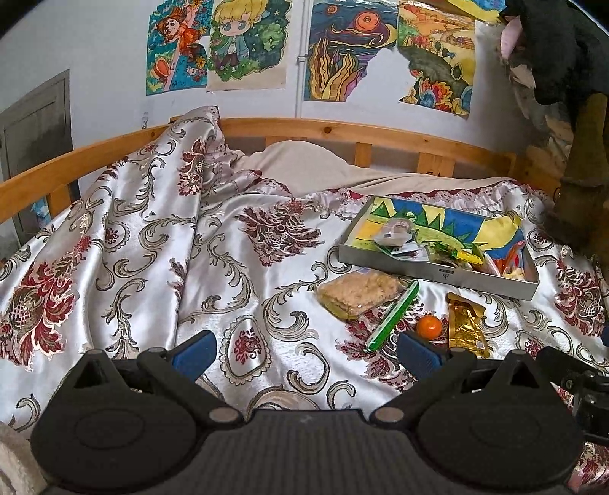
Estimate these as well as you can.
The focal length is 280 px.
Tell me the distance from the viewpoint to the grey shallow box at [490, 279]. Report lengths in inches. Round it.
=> 14
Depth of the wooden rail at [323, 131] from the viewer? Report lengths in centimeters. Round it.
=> 73
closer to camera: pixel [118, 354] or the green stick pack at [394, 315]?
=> pixel [118, 354]
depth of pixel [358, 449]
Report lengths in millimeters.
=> 48
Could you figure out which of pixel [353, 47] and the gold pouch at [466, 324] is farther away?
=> pixel [353, 47]
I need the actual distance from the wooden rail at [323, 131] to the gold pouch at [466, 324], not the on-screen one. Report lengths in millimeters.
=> 623
